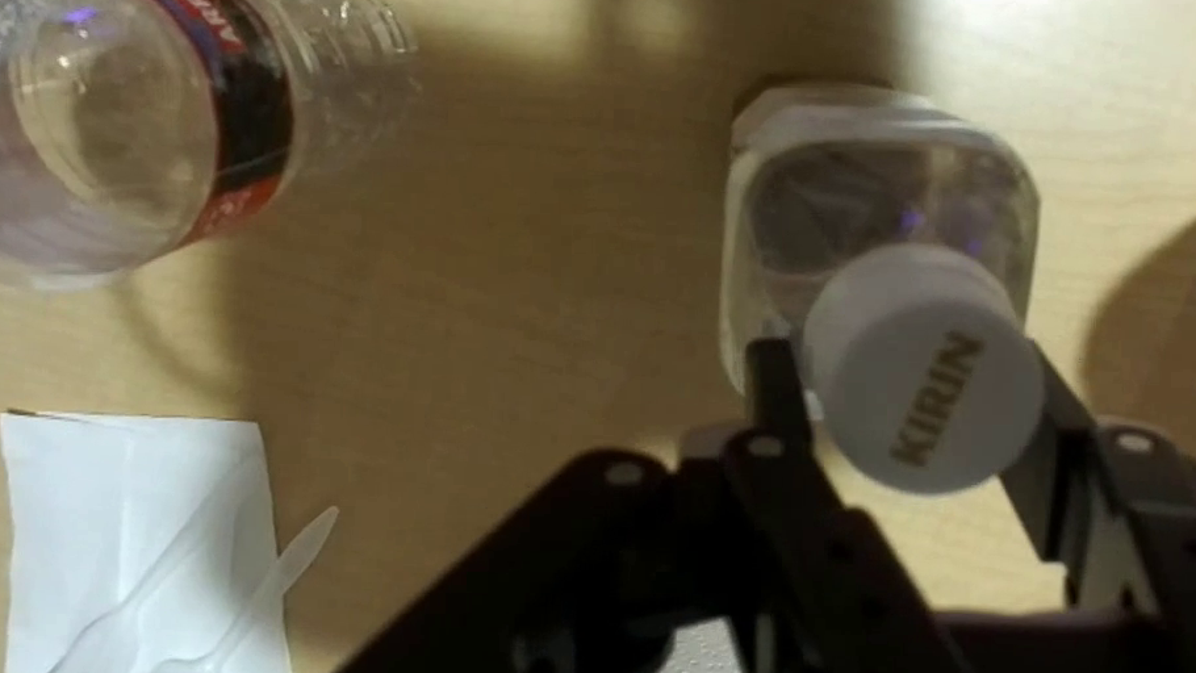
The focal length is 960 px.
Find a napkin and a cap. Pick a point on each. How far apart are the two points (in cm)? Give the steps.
Napkin: at (108, 475), depth ≈ 36.9 cm
Cap: at (925, 376), depth ≈ 14.0 cm
Offset in the image plane ≈ 27.1 cm
Depth offset = 36.9 - 14.0 = 22.9 cm
Total distance = √(offset in the image plane² + depth offset²) = √(27.1² + 22.9²) = 35.5 cm
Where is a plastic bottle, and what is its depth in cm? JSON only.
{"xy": [120, 83], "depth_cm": 17.3}
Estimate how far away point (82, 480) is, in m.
0.370
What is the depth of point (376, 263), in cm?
34.7
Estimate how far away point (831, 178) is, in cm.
17.0
